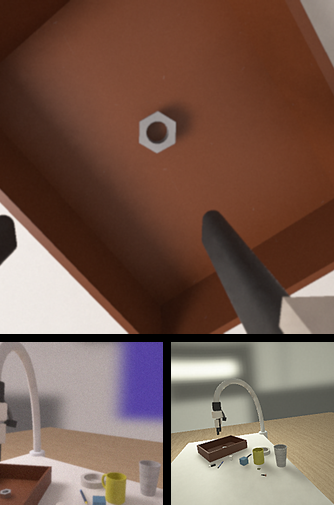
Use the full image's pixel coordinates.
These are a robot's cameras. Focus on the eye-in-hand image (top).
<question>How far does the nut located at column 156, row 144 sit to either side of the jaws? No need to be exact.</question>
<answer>Right 3 centimetres</answer>
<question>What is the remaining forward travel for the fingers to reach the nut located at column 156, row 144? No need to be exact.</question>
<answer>Roughly 11 centimetres</answer>
